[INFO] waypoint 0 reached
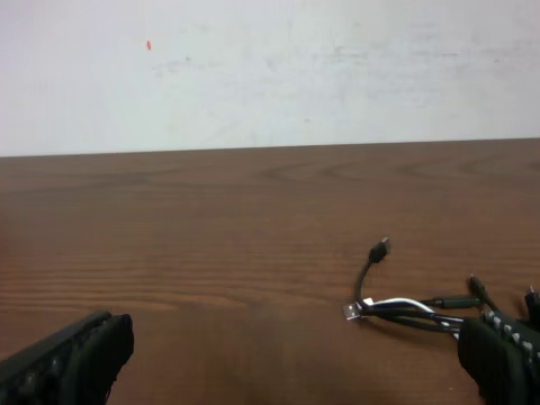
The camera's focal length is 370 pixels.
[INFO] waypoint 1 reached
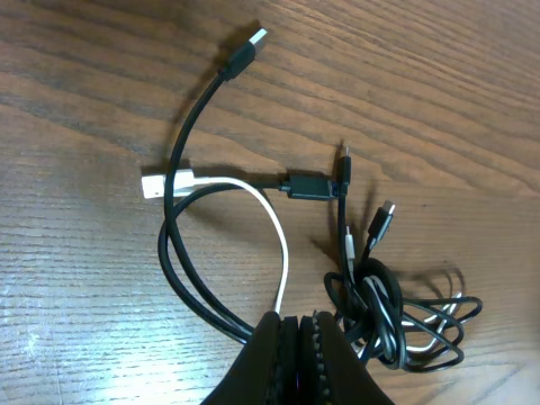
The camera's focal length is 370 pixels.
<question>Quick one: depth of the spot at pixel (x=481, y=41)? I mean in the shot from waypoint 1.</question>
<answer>0.279 metres</answer>
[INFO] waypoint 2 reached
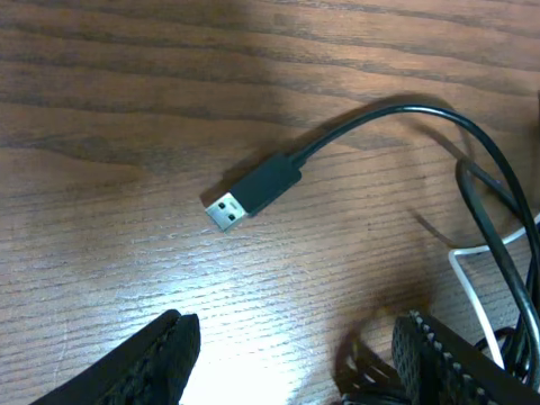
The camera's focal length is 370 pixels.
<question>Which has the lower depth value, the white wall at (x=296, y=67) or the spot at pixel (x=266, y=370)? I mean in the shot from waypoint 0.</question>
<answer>the spot at pixel (x=266, y=370)</answer>
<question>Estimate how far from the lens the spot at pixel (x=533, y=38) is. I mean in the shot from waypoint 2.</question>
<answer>0.190 metres</answer>
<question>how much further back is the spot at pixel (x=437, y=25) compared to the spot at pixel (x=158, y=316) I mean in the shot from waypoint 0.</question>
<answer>0.185 metres</answer>
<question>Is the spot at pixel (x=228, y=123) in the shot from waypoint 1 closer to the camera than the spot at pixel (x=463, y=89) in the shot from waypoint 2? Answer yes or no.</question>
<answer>no</answer>
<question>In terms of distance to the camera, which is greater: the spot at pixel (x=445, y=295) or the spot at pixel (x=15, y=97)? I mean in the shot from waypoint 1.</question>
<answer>the spot at pixel (x=445, y=295)</answer>
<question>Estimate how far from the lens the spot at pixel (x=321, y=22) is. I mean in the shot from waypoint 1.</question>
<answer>0.224 metres</answer>
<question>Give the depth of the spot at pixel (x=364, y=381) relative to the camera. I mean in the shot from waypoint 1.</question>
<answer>0.060 metres</answer>
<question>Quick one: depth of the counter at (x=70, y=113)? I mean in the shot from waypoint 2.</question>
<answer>0.133 metres</answer>
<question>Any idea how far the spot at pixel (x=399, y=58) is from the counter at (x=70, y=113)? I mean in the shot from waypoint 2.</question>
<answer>0.140 metres</answer>
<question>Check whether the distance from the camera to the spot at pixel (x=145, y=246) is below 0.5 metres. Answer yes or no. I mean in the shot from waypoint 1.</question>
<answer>yes</answer>
